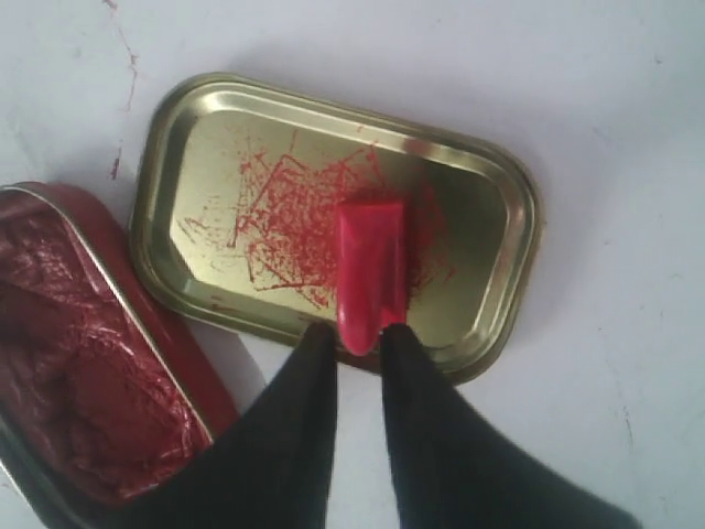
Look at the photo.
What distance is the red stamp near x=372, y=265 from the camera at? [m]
I'd say 0.158 meters.
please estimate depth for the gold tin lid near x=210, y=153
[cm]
It's 19.4 centimeters away.
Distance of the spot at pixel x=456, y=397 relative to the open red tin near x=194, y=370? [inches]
5.3 inches or so.
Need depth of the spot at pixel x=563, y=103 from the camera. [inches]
Roughly 7.0 inches.
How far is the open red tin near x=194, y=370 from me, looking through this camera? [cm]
It's 20.1 centimeters away.
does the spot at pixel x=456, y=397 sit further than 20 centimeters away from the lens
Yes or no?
no
